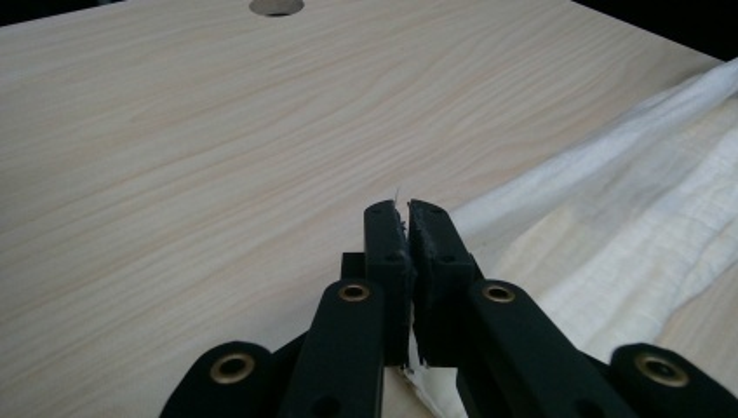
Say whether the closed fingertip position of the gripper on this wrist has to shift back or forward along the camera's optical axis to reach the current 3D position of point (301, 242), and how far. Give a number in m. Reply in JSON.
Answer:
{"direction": "forward", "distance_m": 0.068}

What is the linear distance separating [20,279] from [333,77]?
210mm

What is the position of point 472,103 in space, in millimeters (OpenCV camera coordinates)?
(71, -73, 260)

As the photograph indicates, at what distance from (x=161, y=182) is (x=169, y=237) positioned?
0.130 ft

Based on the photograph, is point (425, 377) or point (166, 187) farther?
point (166, 187)

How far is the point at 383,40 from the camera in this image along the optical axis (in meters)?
0.311

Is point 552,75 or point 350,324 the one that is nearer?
point 350,324

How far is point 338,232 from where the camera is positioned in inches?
7.35

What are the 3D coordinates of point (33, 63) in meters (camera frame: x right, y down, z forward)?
(-0.241, -0.105, 0.270)

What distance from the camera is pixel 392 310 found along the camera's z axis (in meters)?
0.080

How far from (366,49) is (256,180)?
6.21 inches

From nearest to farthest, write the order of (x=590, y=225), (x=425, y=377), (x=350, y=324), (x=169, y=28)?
(x=350, y=324), (x=425, y=377), (x=590, y=225), (x=169, y=28)

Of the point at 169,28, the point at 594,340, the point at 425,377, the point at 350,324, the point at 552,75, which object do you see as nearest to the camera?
the point at 350,324

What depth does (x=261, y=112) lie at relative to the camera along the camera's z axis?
0.245 m

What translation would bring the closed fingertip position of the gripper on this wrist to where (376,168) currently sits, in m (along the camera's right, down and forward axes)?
(-0.005, -0.031, 0.103)

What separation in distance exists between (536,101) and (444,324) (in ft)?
0.770

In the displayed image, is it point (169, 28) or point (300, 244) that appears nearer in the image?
point (300, 244)

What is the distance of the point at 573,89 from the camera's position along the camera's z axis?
10.89 inches

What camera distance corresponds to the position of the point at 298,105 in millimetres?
251

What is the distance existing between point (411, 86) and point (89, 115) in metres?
0.212

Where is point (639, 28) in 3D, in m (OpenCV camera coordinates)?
(0.249, -0.166, 0.345)

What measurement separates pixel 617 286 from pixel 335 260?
0.131 m

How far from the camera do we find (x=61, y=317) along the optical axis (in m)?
0.154

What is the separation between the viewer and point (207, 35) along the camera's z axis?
305 mm

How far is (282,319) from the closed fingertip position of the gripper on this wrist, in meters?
0.074

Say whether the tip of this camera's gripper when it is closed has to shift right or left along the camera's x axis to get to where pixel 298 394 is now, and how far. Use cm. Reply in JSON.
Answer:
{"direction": "left", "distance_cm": 1.9}

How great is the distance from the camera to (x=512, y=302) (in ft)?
0.228
